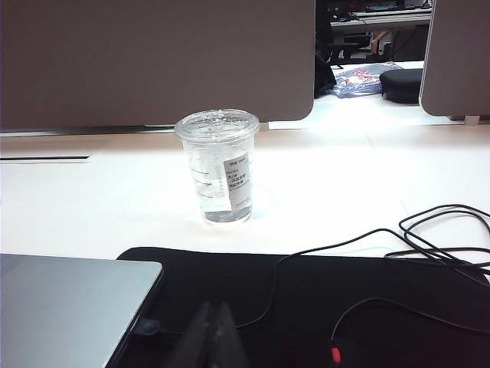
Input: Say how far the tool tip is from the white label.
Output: 29.4 centimetres
